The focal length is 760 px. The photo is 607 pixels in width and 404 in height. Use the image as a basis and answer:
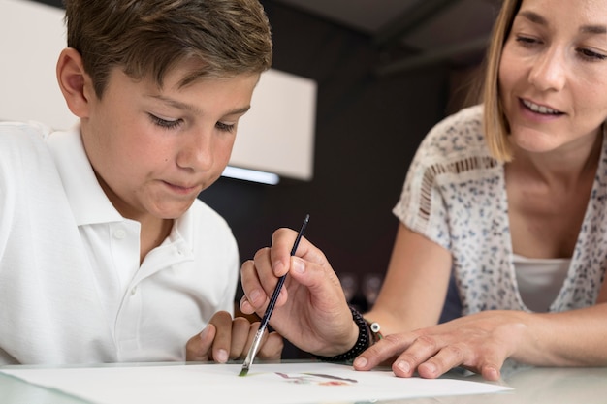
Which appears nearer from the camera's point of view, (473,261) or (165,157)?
(165,157)

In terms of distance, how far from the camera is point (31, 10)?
2.87 m

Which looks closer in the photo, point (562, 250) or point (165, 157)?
point (165, 157)

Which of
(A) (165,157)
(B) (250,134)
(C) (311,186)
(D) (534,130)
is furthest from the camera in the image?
(C) (311,186)

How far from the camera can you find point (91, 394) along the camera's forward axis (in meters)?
0.68

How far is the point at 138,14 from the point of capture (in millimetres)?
1081

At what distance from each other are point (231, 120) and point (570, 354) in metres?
0.67

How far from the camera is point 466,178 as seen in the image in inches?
65.2

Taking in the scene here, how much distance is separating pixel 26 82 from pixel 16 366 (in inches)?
87.3

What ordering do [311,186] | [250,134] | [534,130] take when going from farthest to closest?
[311,186]
[250,134]
[534,130]

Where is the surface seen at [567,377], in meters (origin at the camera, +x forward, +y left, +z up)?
(1.08, -0.38, -0.25)

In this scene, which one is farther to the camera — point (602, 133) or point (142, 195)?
point (602, 133)

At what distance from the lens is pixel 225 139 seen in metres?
1.12

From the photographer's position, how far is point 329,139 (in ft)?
15.5

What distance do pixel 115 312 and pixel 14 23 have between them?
6.48ft

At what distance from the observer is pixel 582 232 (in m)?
1.56

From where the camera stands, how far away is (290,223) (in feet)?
14.5

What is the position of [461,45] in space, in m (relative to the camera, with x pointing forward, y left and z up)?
(4.27, -0.89, 0.89)

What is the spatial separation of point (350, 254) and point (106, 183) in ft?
11.9

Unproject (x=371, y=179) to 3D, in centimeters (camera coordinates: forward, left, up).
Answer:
(499, -45, 15)

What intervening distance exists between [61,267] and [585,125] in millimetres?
976

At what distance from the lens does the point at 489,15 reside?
4.45m

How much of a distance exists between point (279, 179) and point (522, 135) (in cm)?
271
